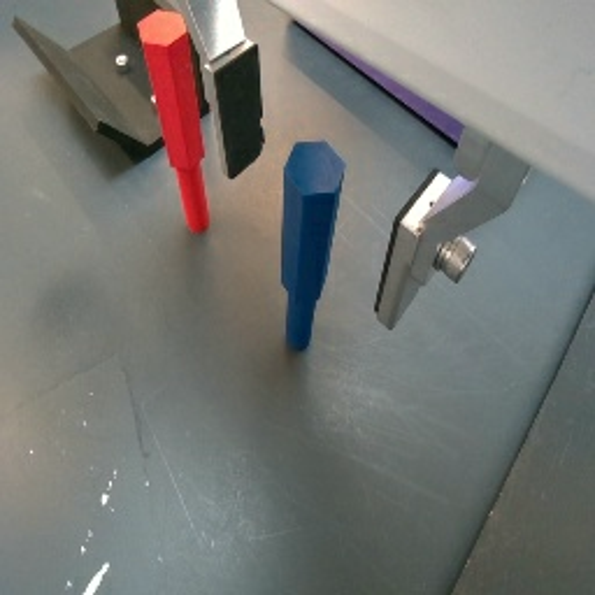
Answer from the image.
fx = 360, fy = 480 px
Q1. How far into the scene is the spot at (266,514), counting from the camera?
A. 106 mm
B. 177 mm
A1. B.

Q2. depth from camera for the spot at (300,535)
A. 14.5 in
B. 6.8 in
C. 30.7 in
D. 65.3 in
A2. B.

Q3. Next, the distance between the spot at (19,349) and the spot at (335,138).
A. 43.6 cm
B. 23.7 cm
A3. B.

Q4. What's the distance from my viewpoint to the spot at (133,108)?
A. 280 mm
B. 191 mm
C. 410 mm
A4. A.

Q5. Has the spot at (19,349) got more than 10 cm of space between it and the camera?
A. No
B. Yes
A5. B.

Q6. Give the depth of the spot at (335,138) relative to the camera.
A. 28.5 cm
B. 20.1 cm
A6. A.

